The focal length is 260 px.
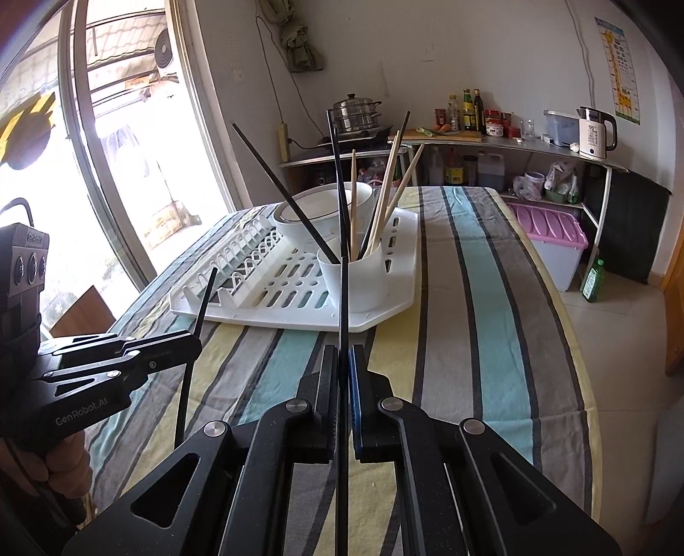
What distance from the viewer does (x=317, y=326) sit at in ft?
0.87

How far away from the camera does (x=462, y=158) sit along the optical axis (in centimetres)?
123.8

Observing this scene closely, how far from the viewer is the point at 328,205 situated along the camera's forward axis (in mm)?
416

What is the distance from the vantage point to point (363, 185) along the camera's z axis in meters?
0.40

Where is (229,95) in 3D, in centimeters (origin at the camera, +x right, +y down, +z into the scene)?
(-55.0, -95.5, 97.0)

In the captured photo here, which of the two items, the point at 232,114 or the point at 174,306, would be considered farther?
the point at 232,114

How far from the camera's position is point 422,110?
4.081 ft

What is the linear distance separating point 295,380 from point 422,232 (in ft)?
0.98

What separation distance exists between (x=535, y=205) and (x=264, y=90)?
1642 mm

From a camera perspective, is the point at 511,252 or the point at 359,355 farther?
the point at 511,252

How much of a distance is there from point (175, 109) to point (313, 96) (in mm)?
1728

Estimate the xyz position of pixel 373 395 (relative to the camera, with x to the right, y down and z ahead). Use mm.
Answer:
(12, 38, 86)

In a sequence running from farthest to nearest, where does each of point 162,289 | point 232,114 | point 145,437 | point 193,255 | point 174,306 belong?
point 232,114 → point 193,255 → point 162,289 → point 174,306 → point 145,437

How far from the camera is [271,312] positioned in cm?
31.1

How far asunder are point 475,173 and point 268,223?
126.5 centimetres

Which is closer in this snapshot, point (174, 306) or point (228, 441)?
point (228, 441)

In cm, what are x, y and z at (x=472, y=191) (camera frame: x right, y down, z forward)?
(29.1, -21.0, 50.1)

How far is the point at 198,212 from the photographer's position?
9.376ft

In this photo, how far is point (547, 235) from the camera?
3.054 feet

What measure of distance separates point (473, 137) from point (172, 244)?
3.43m

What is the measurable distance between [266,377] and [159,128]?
10.449 ft

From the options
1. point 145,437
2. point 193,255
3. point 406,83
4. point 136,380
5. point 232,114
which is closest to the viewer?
point 136,380

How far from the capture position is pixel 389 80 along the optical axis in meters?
1.20
